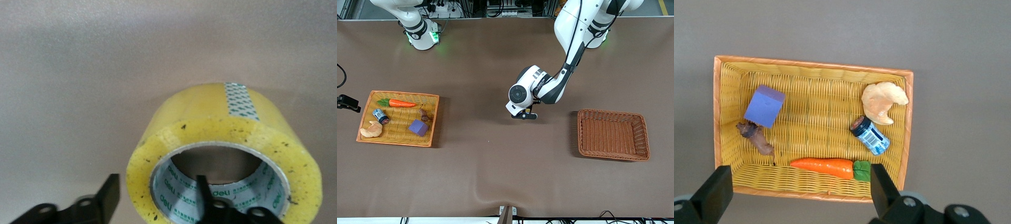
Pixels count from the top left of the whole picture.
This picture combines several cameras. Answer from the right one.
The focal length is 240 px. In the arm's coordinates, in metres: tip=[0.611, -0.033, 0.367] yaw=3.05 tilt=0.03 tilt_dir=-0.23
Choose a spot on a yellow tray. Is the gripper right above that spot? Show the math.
Yellow tray: pixel (811, 186)
Going straight down, the gripper lands at: (816, 90)
Offset right in the image ≈ -0.012 m
Offset up in the image ≈ -0.204 m
Image right, in the arm's axes = (cos(yaw), sin(yaw)) = (cos(3.05), sin(3.05)) = (-0.996, 0.091)
Image up, in the arm's axes = (-sin(yaw), cos(yaw)) = (-0.091, -0.996)
Move = offset right * image right + offset up * image up = -0.012 * (-0.996, 0.091) + (-0.204) * (-0.091, -0.996) = (0.031, 0.202) m
Goal = tip + move = (0.611, -0.033) + (0.031, 0.202) = (0.642, 0.169) m
Distance to move = sqrt(0.031^2 + 0.202^2) = 0.204 m
Lined up (within 0.02 m)? 0.204 >= 0.02, so no
